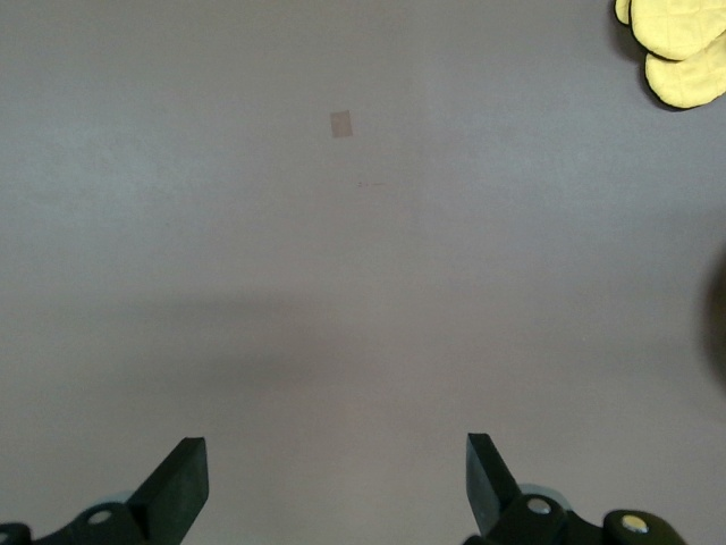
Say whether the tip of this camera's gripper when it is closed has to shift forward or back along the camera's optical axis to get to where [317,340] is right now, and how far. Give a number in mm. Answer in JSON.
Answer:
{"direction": "forward", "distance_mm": 404}

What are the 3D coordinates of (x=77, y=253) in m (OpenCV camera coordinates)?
(-0.377, -0.031, 0.568)

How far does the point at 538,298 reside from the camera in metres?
0.55

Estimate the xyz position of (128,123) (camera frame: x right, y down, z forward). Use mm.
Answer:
(-295, -191, 541)

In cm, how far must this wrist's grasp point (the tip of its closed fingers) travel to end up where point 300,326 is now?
40.9

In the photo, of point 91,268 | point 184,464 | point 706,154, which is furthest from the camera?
point 91,268

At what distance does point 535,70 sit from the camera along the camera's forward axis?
19.99 inches

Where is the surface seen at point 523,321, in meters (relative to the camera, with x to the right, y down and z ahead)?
(0.197, 0.056, 0.551)

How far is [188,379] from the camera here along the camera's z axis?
58.5 centimetres

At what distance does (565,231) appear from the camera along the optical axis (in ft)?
1.75

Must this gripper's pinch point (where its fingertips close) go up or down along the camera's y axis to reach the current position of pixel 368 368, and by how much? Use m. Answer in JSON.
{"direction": "down", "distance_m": 0.055}

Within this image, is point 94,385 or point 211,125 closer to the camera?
point 211,125

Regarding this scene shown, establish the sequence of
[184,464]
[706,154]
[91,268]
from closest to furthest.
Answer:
[184,464] → [706,154] → [91,268]

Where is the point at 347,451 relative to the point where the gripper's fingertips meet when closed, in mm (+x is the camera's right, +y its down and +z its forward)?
(-15, 171, 424)

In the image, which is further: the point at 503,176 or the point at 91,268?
the point at 91,268

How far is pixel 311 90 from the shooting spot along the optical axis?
524 millimetres

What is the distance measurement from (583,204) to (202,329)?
0.50 m

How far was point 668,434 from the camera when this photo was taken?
1.843 feet

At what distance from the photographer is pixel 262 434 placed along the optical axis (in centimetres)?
59.1

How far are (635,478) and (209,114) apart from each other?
2.354 feet

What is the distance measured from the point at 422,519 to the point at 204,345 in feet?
1.24

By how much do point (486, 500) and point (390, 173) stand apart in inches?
17.72

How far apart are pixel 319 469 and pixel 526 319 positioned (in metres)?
0.34

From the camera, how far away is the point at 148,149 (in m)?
0.55

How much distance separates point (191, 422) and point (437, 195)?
1.454 ft

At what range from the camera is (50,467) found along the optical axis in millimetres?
615
